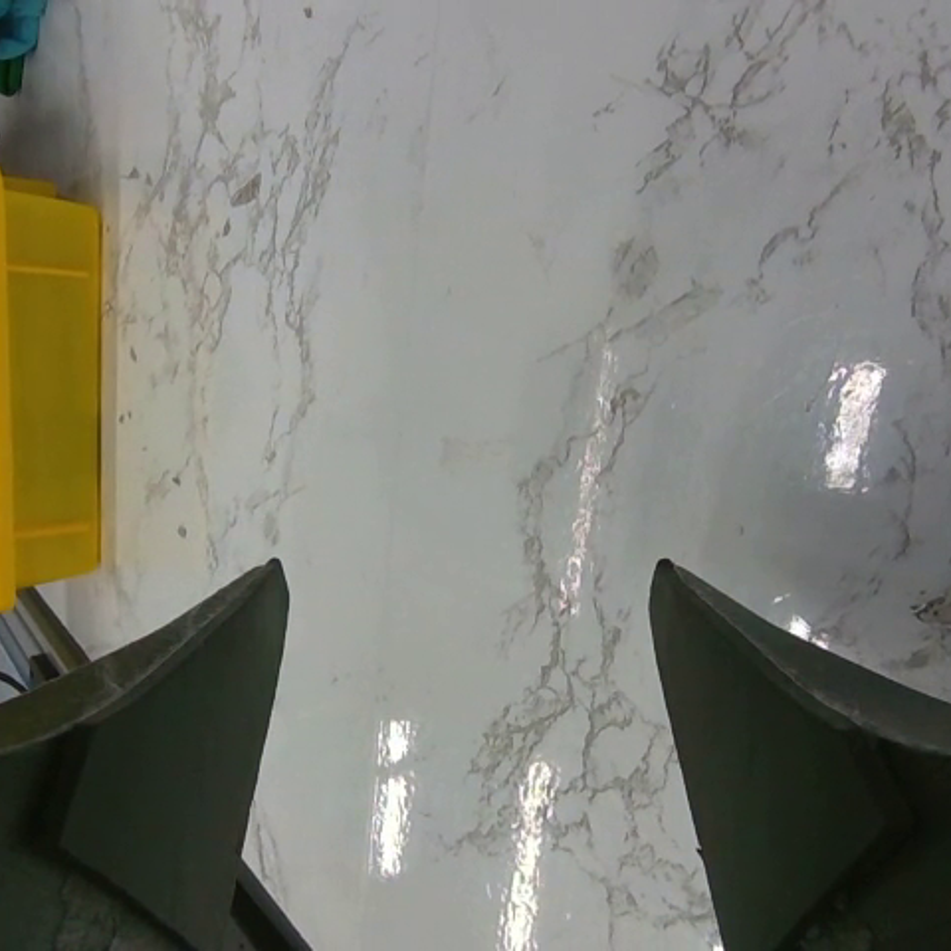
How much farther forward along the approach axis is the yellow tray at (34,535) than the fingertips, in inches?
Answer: Approximately 7.1 inches
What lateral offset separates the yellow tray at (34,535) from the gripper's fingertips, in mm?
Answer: 250 millimeters to the left
